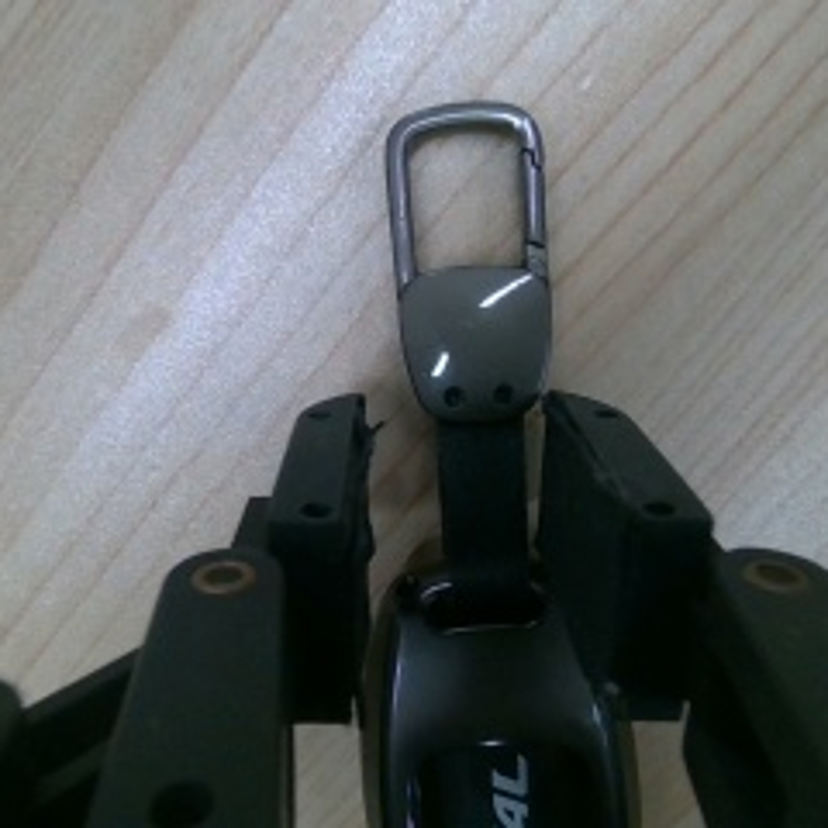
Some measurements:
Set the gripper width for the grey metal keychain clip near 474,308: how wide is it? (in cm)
2.0 cm.

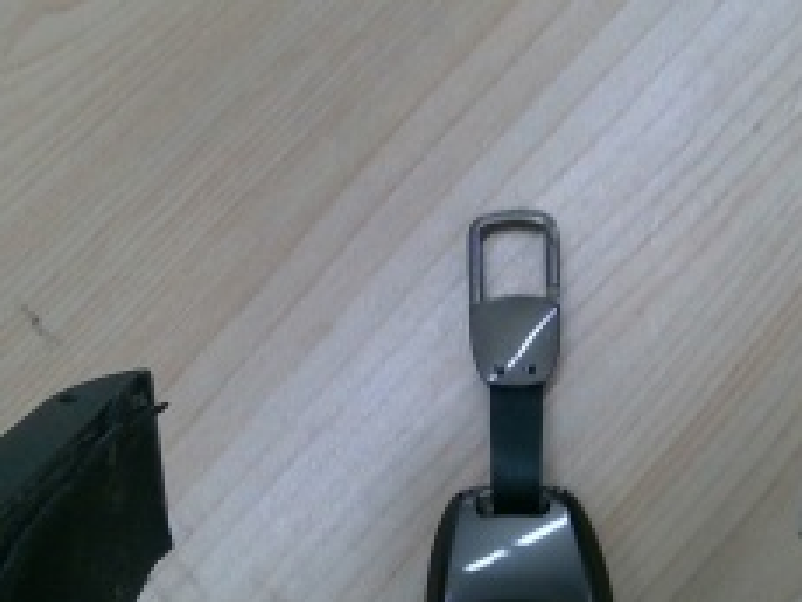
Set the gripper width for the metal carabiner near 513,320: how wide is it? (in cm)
2.0 cm.

